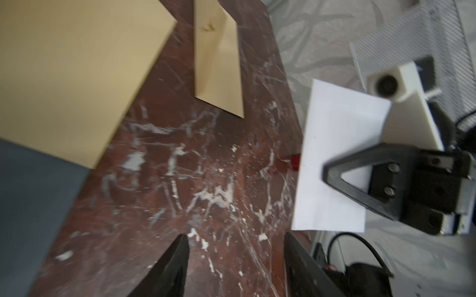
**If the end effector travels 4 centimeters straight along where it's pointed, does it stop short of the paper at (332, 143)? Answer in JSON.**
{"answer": true}

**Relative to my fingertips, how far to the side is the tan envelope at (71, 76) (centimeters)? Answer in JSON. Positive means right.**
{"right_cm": -13.9}

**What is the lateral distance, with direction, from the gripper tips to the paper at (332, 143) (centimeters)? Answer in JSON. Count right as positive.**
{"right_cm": 8.6}

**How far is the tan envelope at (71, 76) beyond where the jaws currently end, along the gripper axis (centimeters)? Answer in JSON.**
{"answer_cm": 8.8}

